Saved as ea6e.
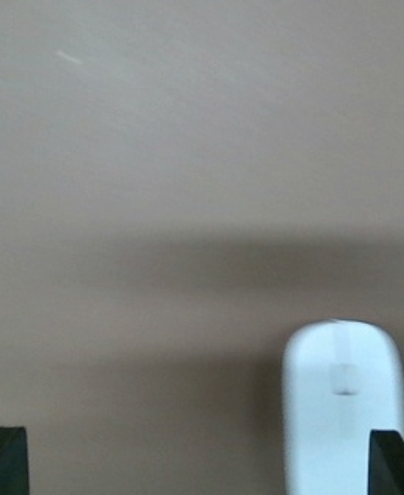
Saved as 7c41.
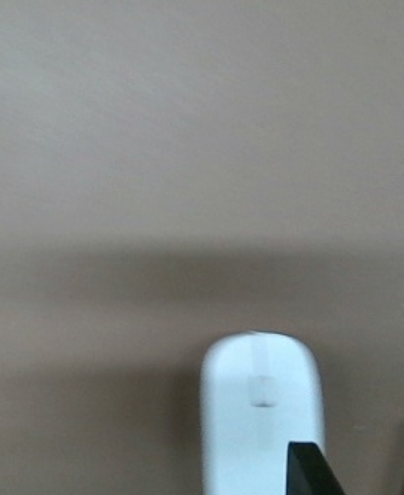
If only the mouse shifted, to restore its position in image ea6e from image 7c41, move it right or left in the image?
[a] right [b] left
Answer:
a
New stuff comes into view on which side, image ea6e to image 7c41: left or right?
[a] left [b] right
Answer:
b
